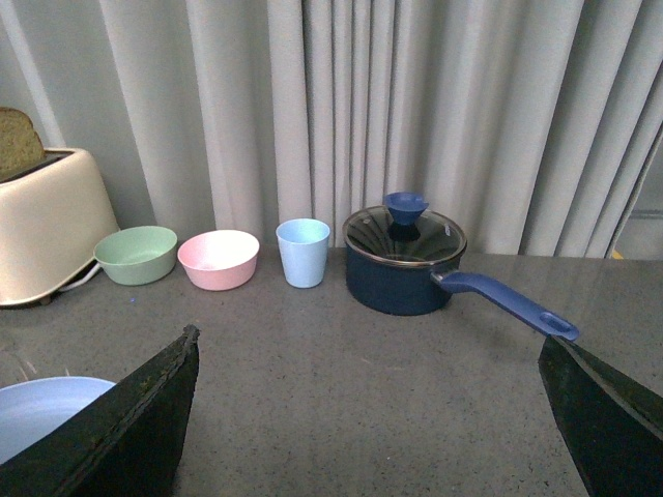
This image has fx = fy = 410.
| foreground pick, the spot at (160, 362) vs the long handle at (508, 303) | The spot at (160, 362). |
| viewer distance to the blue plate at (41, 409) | 386 millimeters. |
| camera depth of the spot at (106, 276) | 631 millimeters. |
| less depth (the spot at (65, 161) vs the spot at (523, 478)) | The spot at (523, 478). |
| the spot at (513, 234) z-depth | 690 millimeters. |
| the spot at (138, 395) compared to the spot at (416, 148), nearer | The spot at (138, 395). |
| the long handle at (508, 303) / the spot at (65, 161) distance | 616 millimeters. |
